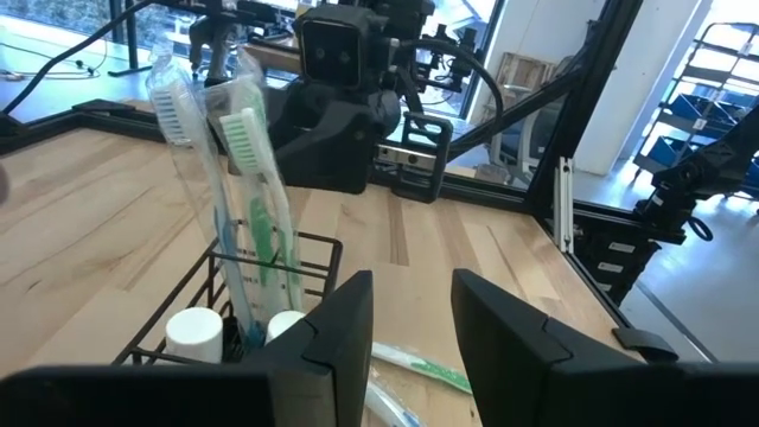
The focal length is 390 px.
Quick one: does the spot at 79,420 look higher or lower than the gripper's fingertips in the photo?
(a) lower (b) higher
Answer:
a
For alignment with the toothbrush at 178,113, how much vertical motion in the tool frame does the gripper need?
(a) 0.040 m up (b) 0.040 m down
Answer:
a
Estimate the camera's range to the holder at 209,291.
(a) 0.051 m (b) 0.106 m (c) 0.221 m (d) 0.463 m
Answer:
c
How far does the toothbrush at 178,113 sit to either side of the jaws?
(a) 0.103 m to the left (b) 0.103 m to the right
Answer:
a
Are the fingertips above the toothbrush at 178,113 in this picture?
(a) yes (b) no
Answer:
b
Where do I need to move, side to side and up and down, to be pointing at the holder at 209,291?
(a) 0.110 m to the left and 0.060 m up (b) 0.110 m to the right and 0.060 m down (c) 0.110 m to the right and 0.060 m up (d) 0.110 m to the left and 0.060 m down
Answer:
d
